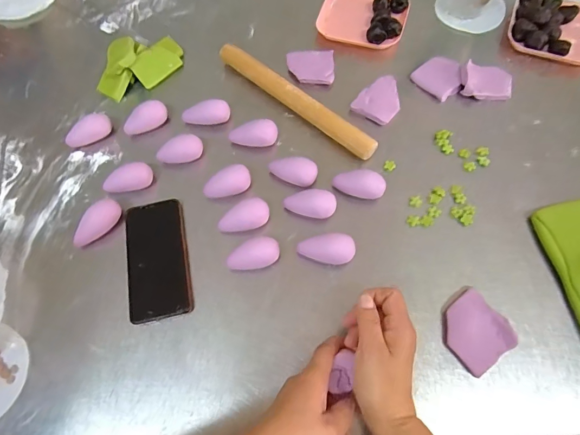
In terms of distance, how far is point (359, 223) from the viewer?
0.506 m

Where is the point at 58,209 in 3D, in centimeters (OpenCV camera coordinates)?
(-32.7, -1.1, 53.2)

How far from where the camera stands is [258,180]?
543 mm

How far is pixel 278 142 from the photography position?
56.9 centimetres

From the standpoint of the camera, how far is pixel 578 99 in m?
0.593

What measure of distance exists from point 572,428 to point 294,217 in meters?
0.384

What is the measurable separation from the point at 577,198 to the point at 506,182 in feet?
0.321

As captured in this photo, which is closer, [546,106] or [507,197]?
[507,197]

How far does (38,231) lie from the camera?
518mm

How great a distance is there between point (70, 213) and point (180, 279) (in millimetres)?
199

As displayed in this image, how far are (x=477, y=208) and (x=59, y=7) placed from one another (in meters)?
0.830

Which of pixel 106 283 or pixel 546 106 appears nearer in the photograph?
pixel 106 283

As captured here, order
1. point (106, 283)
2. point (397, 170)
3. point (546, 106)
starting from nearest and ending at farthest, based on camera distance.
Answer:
point (106, 283) → point (397, 170) → point (546, 106)

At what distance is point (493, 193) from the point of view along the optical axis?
1.692ft

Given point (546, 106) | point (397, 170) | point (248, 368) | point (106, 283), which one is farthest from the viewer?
point (546, 106)

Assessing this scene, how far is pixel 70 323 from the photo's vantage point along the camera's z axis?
463 millimetres

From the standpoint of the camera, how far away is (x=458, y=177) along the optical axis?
0.528m

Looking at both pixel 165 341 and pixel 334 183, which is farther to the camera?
pixel 334 183

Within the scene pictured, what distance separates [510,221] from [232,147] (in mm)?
406

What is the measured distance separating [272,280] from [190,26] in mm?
503

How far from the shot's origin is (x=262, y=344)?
1.453 feet

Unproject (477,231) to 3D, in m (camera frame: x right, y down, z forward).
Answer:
(0.243, 0.018, 0.488)

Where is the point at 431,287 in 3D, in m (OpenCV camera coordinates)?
(0.175, 0.087, 0.466)
